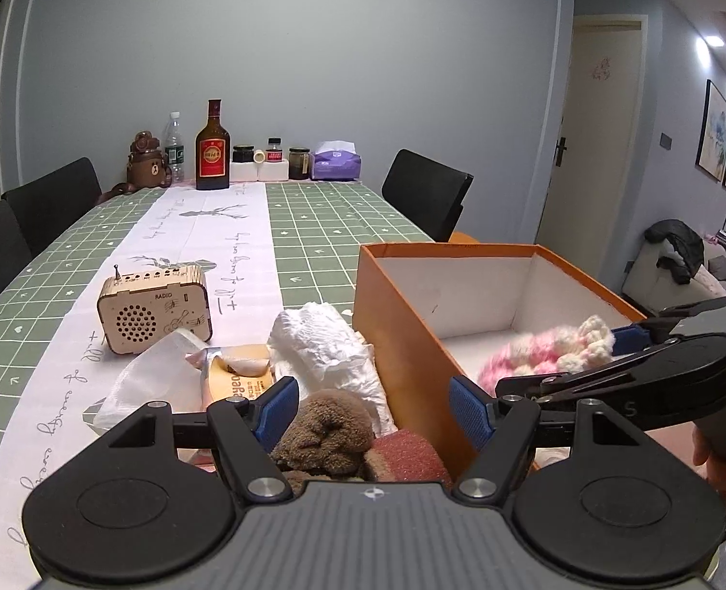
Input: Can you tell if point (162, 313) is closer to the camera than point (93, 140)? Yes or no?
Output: Yes.
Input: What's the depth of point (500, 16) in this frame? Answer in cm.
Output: 99.7
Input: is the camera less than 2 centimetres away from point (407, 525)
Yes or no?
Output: No.
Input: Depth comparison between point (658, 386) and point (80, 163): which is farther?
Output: point (80, 163)
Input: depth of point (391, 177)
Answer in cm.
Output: 104.0
